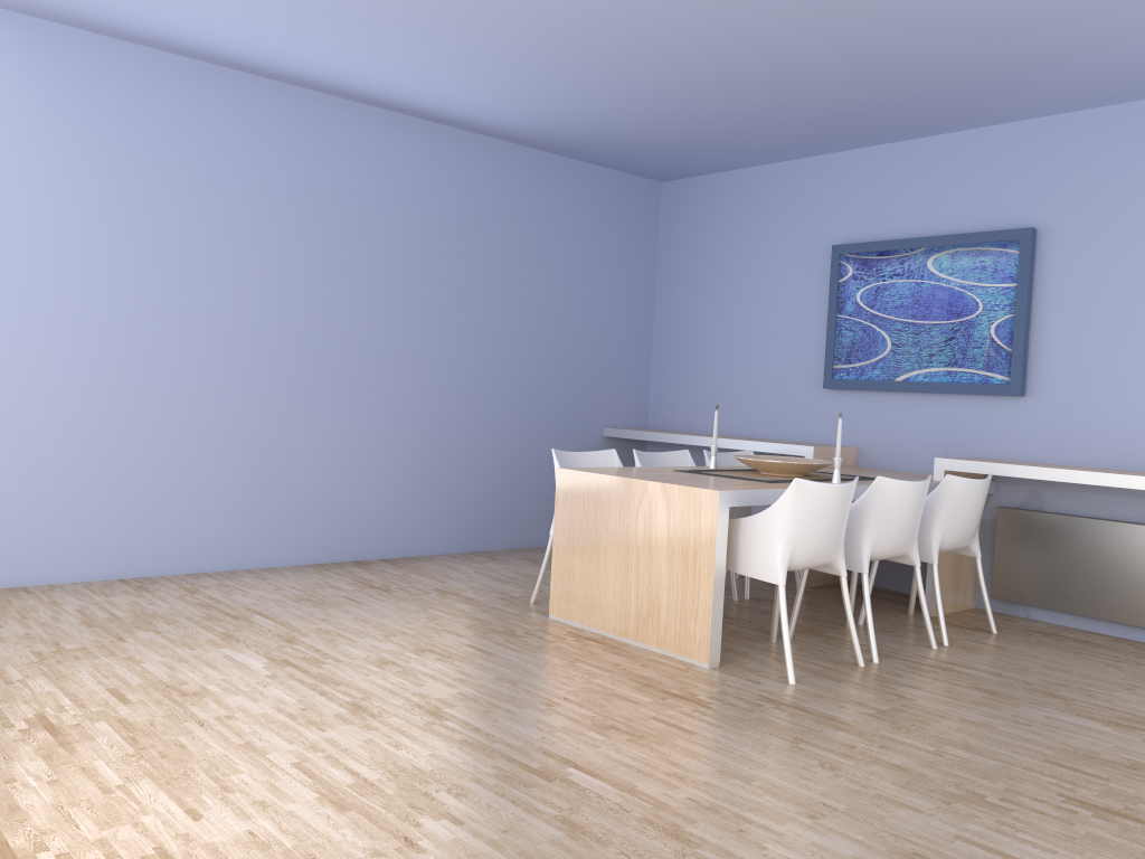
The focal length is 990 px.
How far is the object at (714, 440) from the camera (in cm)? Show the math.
Edges: (718, 405), (711, 468)
Physical size ~ 33.5 cm
Size in the image = sqrt((718 - 711)**2 + (468 - 405)**2) = 63 px
Depth = focal length * physical size / size in the image = 990 * 33.5 / 63 = 526.4 cm
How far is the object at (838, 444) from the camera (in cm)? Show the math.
Edges: (839, 412), (836, 484)
Physical size ~ 33.7 cm
Size in the image = sqrt((839 - 836)**2 + (484 - 412)**2) = 72 px
Depth = focal length * physical size / size in the image = 990 * 33.7 / 72 = 463.4 cm
